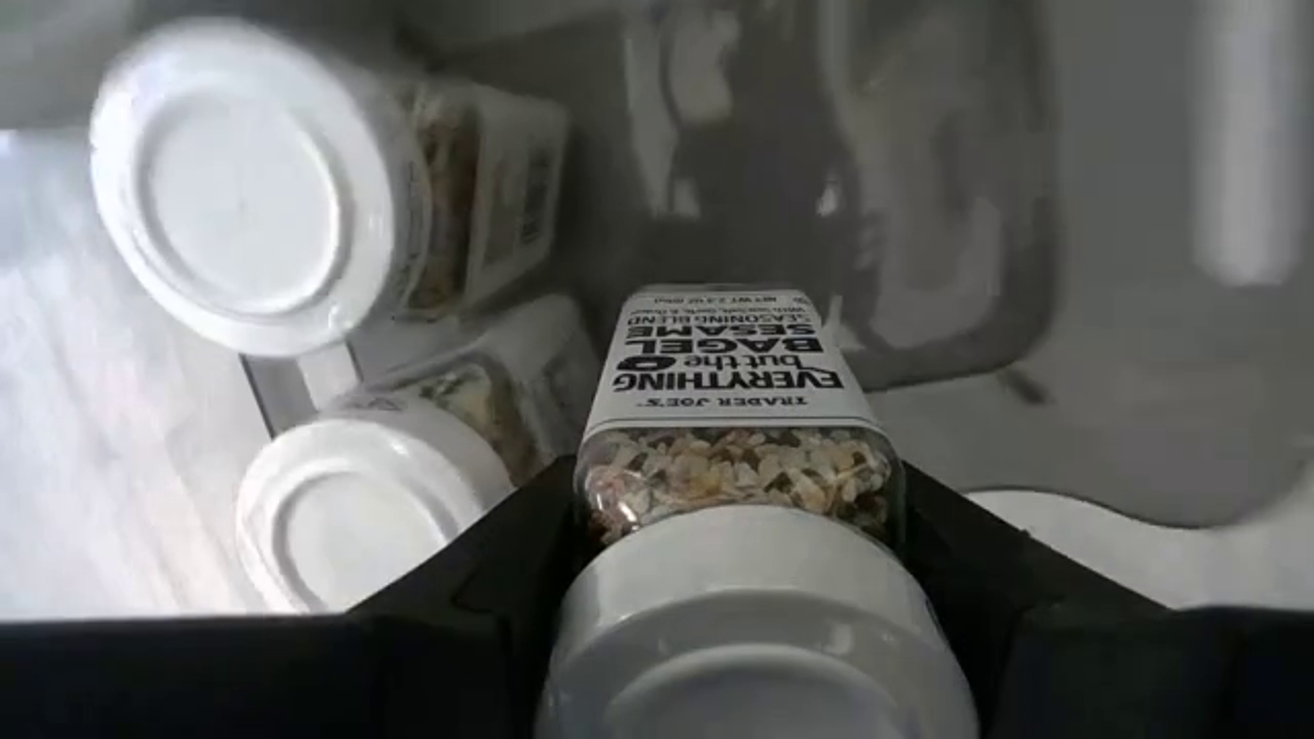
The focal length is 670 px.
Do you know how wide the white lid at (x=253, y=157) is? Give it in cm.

~5 cm

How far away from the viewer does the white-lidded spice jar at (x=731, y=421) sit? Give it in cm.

~8 cm

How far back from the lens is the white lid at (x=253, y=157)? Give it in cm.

~9 cm

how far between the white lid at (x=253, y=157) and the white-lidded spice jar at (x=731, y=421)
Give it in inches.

~3 in

